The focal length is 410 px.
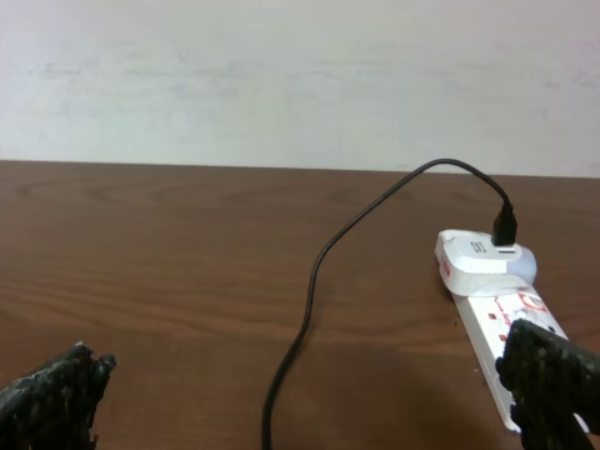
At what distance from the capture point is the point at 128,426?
0.261 metres

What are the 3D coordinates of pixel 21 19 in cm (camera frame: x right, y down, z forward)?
(-38.9, -28.8, 54.6)

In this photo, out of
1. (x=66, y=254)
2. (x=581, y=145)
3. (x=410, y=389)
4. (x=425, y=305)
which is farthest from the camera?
(x=581, y=145)

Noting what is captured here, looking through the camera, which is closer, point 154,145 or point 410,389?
point 410,389

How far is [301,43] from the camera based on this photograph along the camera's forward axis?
537 millimetres

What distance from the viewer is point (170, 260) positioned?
0.420 m

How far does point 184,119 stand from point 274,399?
45.4cm

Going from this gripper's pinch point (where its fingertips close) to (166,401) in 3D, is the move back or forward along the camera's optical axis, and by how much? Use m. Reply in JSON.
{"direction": "forward", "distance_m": 0.183}

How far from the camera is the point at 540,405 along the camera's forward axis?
2.92 inches

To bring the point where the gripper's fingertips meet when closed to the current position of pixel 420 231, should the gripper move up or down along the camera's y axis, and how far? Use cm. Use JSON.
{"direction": "up", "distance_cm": 2.7}

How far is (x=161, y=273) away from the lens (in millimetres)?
401

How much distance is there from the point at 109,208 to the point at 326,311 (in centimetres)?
33.0

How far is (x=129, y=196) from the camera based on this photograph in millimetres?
546

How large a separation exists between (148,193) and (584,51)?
0.599m

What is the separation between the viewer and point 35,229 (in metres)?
0.470

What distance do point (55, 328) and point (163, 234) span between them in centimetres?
15.8

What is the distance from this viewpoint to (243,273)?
402 mm

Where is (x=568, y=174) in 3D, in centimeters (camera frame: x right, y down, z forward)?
(39.4, -7.5, 60.6)

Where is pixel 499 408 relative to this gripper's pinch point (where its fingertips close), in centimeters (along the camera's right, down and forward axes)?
(4.6, 0.5, -0.7)

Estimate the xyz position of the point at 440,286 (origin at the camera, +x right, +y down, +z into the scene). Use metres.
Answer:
(0.133, 0.058, 0.388)

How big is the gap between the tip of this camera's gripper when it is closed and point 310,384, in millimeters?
213

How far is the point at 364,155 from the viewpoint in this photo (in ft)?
2.006

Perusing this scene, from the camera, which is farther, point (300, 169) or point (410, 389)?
point (300, 169)

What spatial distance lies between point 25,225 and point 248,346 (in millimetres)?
347

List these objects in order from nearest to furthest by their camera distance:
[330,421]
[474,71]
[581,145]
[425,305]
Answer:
[330,421] < [425,305] < [474,71] < [581,145]

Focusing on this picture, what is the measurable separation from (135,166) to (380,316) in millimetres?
470

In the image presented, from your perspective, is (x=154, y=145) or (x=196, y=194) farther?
(x=154, y=145)
